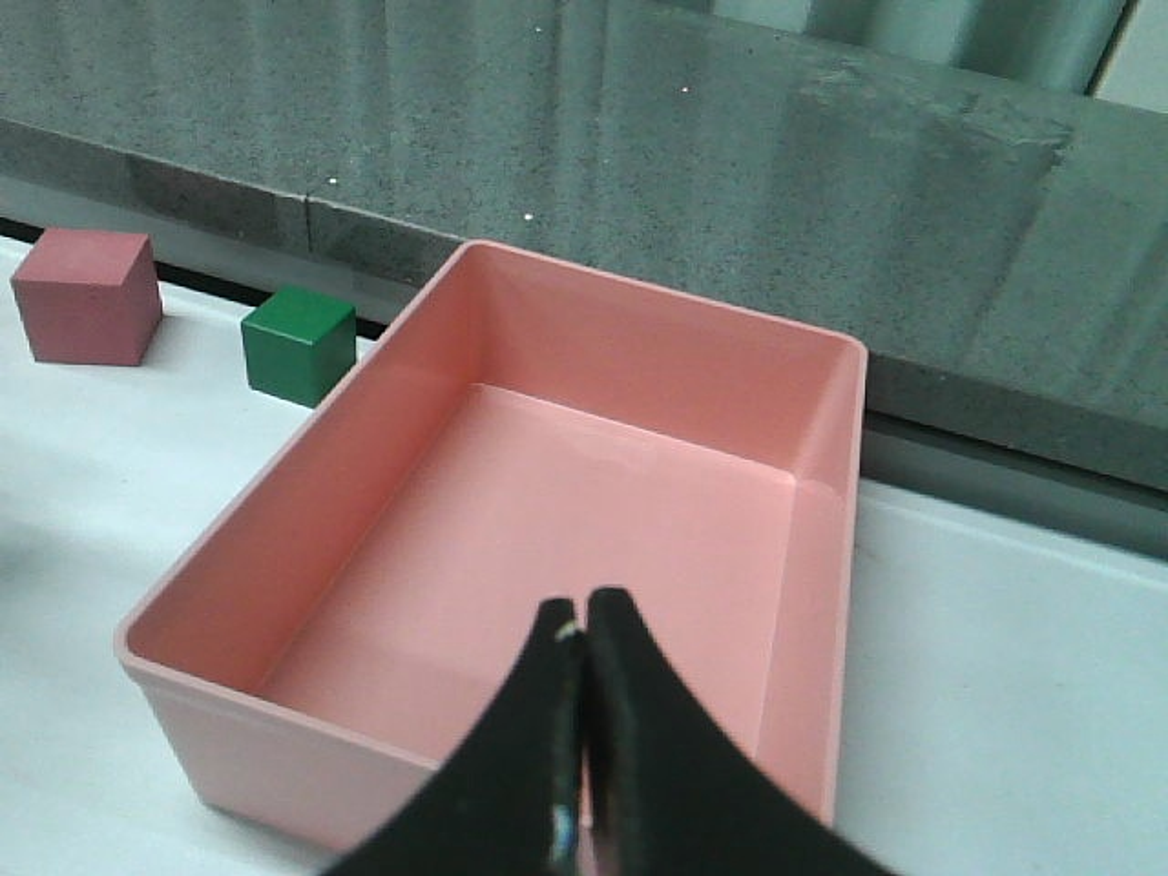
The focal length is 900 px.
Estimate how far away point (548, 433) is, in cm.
55.5
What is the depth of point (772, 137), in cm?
75.7
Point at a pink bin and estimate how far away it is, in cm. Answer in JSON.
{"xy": [548, 530], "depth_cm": 49.0}
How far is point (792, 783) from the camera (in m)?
0.330
